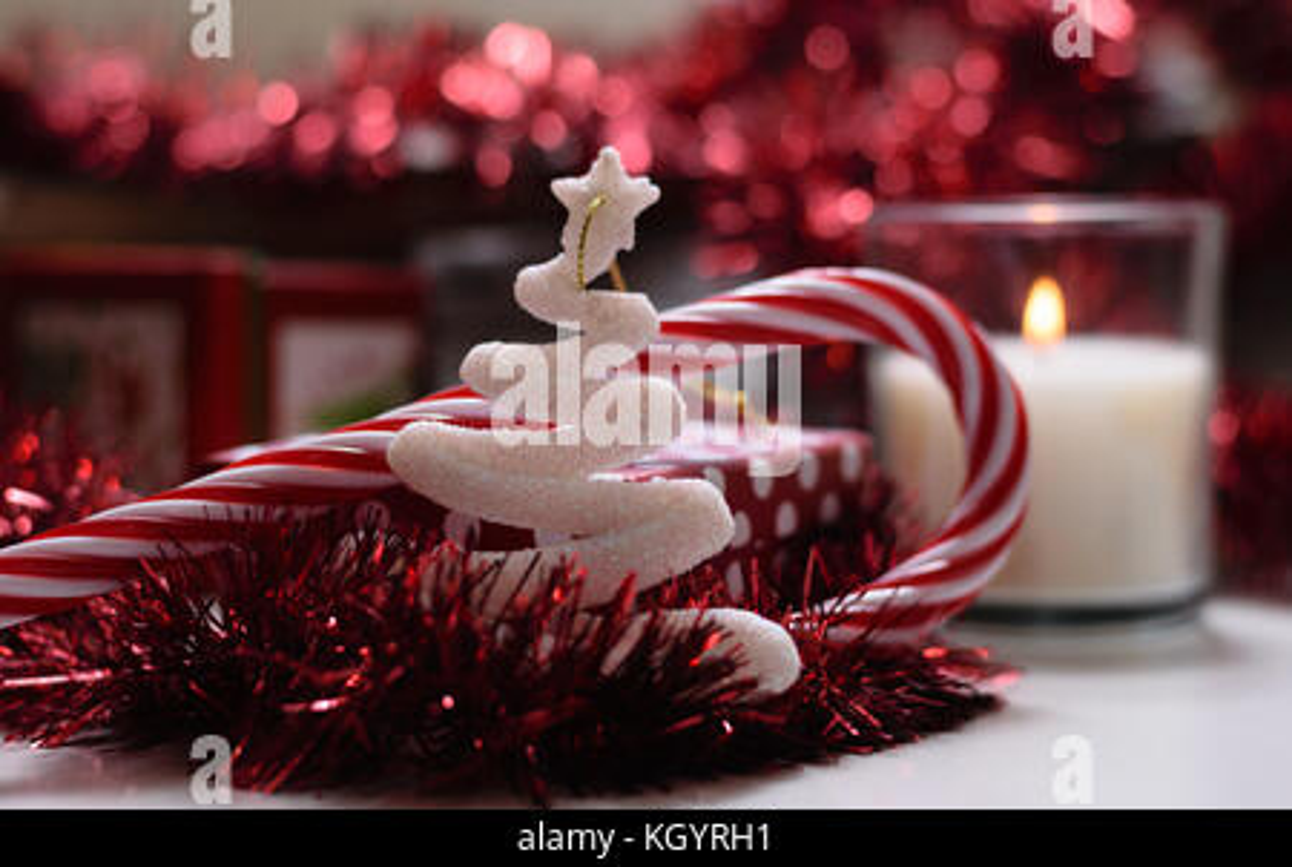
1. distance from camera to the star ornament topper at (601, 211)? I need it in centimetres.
I'd say 41.9 centimetres.
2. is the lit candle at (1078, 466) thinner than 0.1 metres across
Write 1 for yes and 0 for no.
1
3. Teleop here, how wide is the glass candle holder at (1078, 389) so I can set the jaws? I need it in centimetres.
roughly 8.1 centimetres
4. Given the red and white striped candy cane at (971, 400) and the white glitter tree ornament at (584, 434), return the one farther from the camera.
I'd go with the red and white striped candy cane.
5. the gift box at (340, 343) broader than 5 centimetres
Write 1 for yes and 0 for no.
1
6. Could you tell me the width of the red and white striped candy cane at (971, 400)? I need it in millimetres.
Looks like 72 millimetres.
